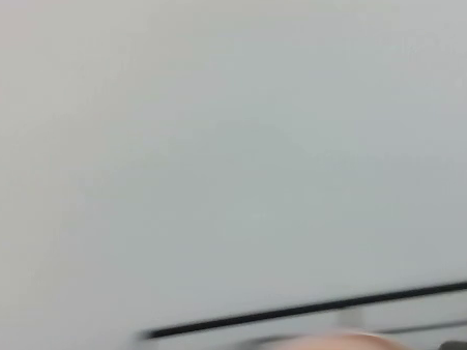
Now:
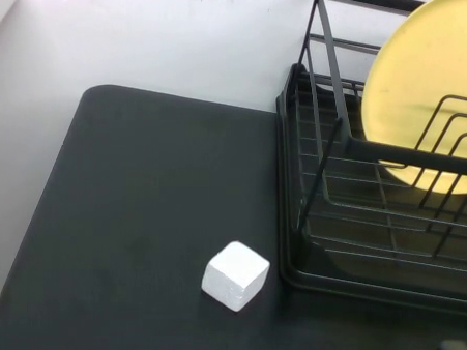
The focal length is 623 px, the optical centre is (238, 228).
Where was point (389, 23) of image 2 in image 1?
[234, 335]
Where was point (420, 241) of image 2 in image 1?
out of view
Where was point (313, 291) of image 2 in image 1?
out of view
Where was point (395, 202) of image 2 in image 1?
out of view
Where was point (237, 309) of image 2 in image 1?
out of view
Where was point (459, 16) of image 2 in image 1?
out of view
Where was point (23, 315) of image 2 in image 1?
out of view
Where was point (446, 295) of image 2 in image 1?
out of view
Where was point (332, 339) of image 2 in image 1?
out of view
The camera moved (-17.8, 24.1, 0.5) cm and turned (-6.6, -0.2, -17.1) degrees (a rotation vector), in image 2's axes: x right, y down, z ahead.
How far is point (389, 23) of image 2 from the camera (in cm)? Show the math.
Match in image 1: (234, 335)
Lens distortion: small
With the camera's turn undone = (234, 335) rotated by (6.6, 0.2, 17.1) degrees = (216, 258)
Disparity in y = 258 − 23 = 235 px
Pixels from centre = 258 − 228 = 30 px
Depth = (focal length × move down − pixels from centre × move ahead) / disparity = (623 × 24.1 − 30 × 0.5) / 235 = (15014.3 − 15) / 235 = 14999.3 / 235 = 63.8 cm
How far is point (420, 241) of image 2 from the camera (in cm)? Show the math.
Match in image 1: out of view, so can't triangulate
Depth by eye ≈ 53.9 cm
